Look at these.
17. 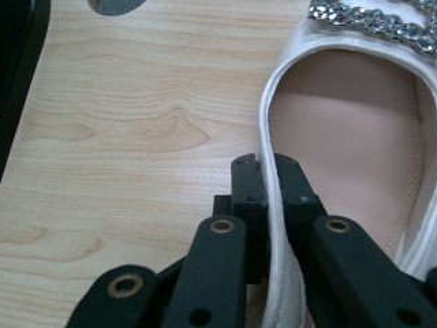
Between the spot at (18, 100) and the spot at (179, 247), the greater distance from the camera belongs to the spot at (18, 100).
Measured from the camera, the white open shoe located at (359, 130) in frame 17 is 5.4 inches away.
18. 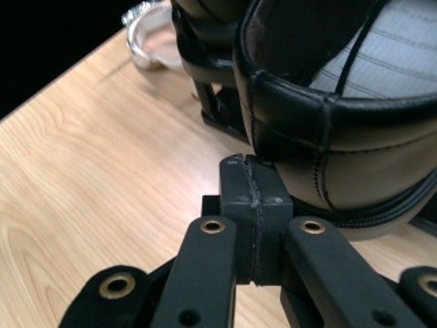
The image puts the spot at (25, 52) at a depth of 26.2 inches.
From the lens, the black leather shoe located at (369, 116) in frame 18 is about 2.7 inches away.
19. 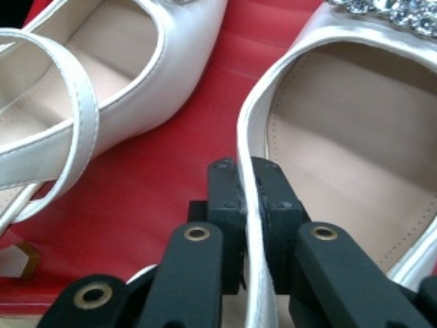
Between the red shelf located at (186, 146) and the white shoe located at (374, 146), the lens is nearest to the white shoe.
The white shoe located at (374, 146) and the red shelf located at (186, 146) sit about 3.3 inches from each other.
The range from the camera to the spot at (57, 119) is 5.7 inches.
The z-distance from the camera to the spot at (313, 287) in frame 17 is 2.9 inches.
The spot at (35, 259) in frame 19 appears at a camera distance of 6.5 inches.
